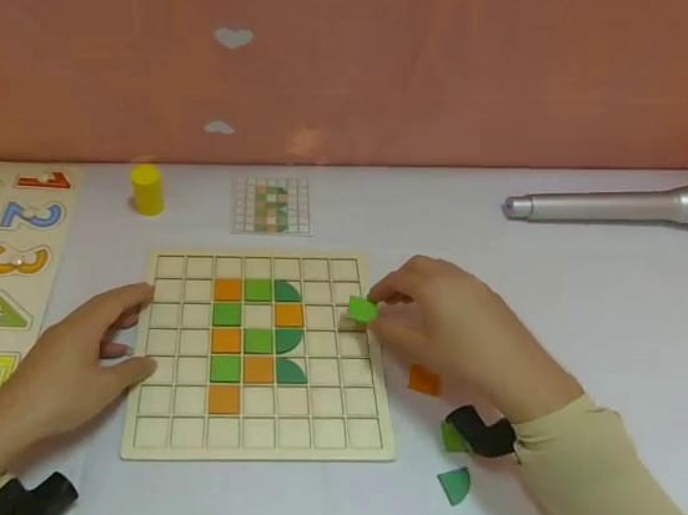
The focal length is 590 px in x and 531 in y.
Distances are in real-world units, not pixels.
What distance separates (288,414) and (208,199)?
0.875ft

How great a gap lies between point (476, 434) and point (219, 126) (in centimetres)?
38.8

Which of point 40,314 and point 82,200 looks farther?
point 82,200

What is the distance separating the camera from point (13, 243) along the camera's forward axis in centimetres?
54.8

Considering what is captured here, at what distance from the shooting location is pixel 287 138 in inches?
24.37

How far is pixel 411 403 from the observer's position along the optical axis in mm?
541

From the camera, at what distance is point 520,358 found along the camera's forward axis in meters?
0.45

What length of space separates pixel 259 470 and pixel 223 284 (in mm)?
186

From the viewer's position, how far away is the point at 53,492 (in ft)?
1.37

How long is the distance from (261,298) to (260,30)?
10.73 inches

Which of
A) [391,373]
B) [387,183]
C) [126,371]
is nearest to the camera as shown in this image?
[126,371]

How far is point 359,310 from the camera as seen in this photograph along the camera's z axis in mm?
550

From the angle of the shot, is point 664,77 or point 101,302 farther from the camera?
point 664,77

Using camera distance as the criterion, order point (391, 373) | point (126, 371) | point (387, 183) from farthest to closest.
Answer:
point (387, 183), point (391, 373), point (126, 371)

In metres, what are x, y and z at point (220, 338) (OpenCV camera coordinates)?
(-0.113, 0.082, 0.538)

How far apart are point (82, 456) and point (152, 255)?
21.2 cm

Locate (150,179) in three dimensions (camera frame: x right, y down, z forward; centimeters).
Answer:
(-19.6, -8.8, 57.7)

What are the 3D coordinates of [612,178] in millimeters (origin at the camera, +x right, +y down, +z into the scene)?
(311, -106, 741)

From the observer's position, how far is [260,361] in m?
0.53

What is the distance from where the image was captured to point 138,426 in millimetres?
481

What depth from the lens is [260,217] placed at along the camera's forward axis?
62.7 centimetres

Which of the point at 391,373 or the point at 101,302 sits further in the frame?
the point at 391,373

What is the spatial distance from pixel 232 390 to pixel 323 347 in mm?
93
